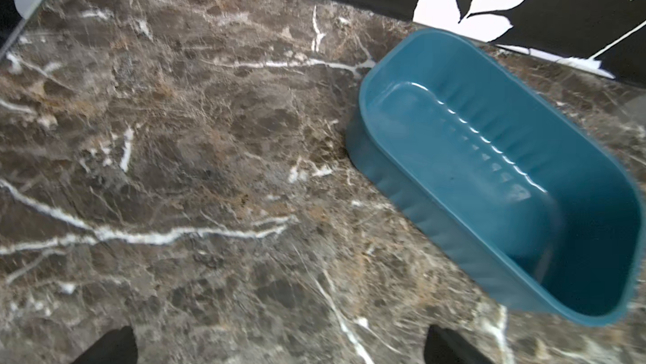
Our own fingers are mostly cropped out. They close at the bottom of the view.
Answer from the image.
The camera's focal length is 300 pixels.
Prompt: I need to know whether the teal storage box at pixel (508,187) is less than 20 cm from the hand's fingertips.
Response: No.

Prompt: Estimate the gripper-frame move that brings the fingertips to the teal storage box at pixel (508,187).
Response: Right: 24.0 cm, down: 7.0 cm, forward: 21.4 cm.

